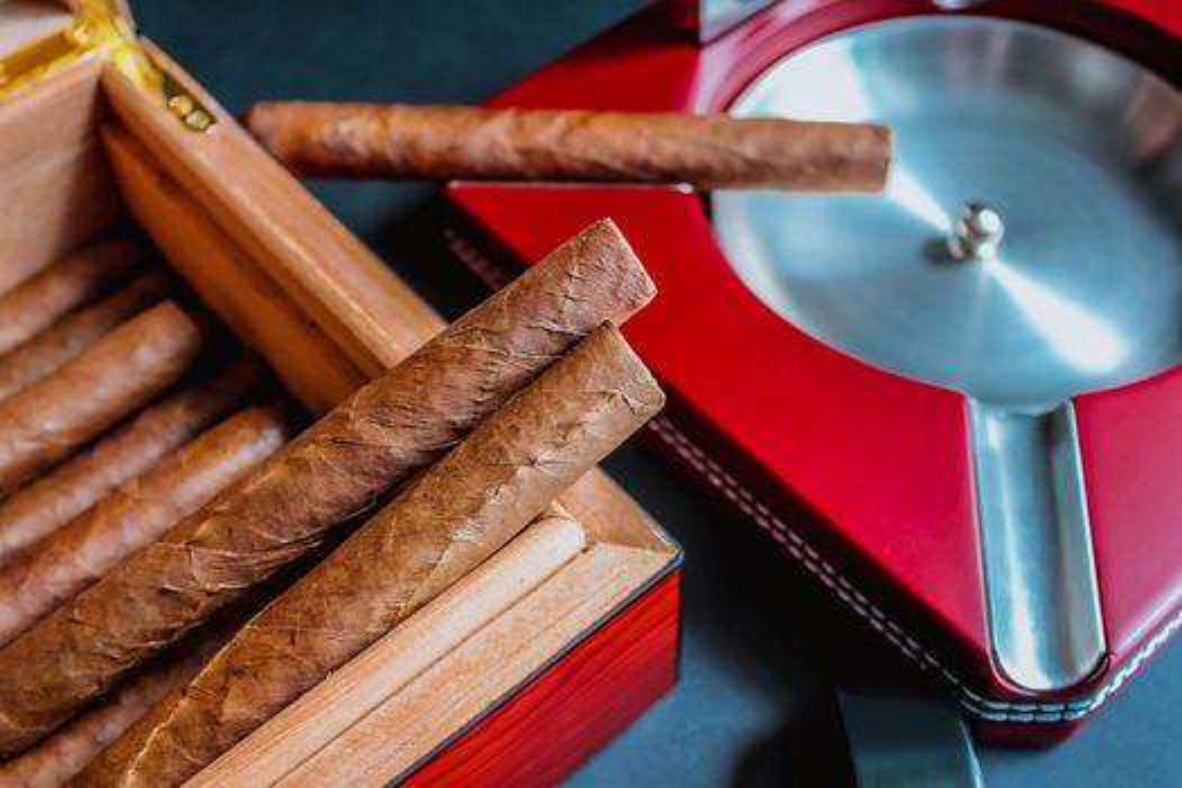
How far from the camera would you say the brown cigar @ column 570, row 147 is? Tell me briefly.
Approximately 43.2 centimetres.
How much is the width of the brown cigar @ column 570, row 147? Answer in a sentence.
My estimate is 1.4 centimetres.
real length of the brown cigar @ column 570, row 147? Tell me briefly.
Approximately 13.0 centimetres.
